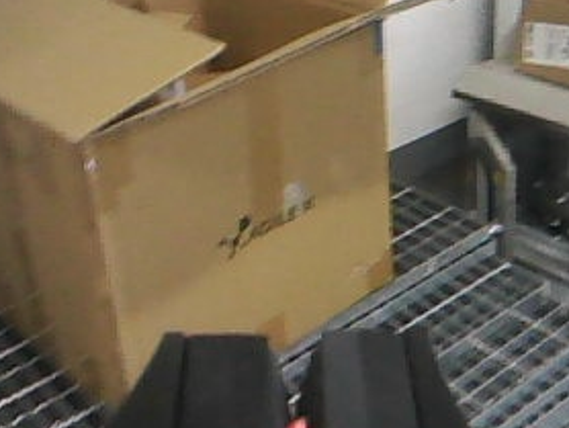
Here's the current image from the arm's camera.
1. I need the depth offset of the spot at (404, 220) relative to the spot at (95, 386), please.
A) 2.6 ft
B) 1.3 ft
B
2. I need the depth offset of the spot at (445, 39) relative to the spot at (355, 230), please.
A) 4.6 ft
B) 2.1 ft
B
3. Compare the depth of the spot at (432, 250) and the spot at (62, 369); which is closer to the camera?
A) the spot at (62, 369)
B) the spot at (432, 250)
A
